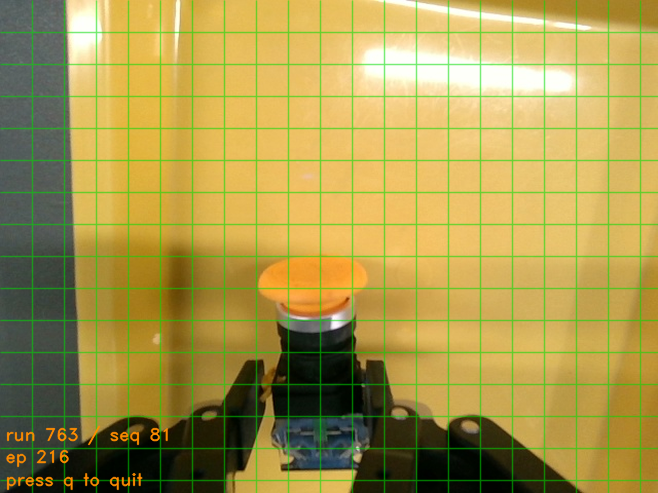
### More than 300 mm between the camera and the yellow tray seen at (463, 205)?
No

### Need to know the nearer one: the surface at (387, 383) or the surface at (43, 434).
surface at (387, 383)

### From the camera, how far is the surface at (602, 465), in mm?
205

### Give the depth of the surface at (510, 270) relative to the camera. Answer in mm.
183

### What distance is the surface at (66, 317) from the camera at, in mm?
181

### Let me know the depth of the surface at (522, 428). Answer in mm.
200

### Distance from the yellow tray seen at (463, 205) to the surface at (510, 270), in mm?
38

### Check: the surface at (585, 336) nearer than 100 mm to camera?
No

